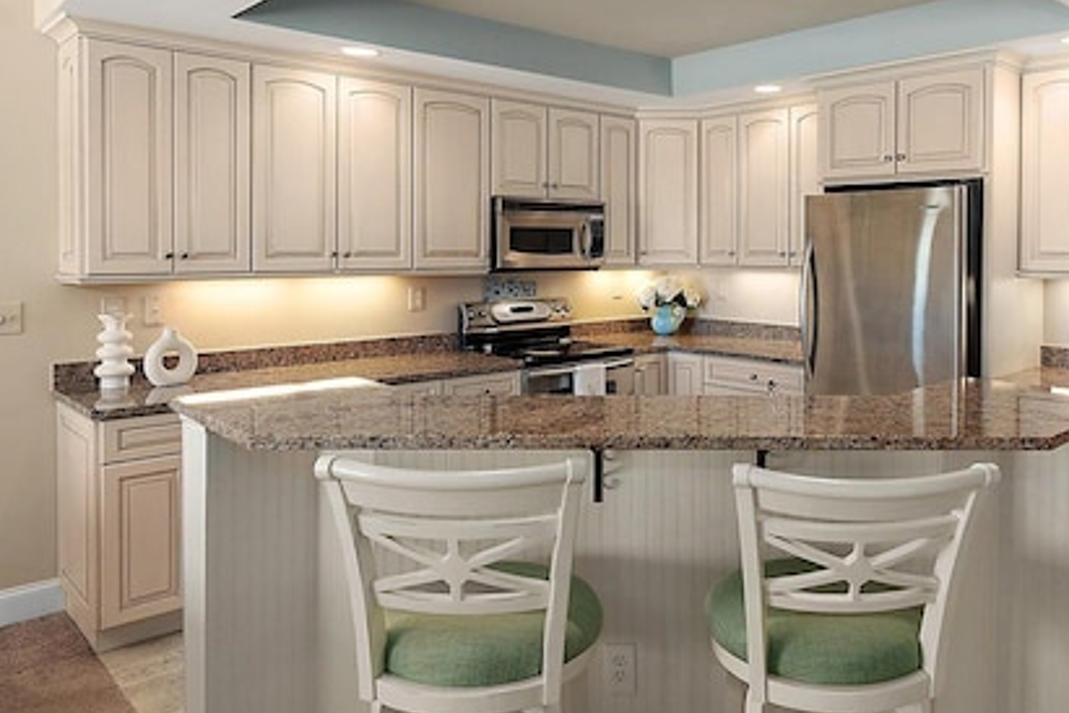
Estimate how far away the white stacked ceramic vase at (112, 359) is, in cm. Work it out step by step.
Edges: (112, 312), (111, 396)
Actual span ~ 32.7 cm
Span in pixels = sqrt((112 - 111)**2 + (396 - 312)**2) = 84 px
Focal length ~ 890 px
Distance = focal length * actual span / span in pixels = 890 * 32.7 / 84 = 346.5 cm
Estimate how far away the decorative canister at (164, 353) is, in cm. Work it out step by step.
Edges: (168, 327), (168, 387)
Actual span ~ 24.2 cm
Span in pixels = 387 - 327 = 60 px
Distance = focal length * actual span / span in pixels = 890 * 24.2 / 60 = 359.0 cm
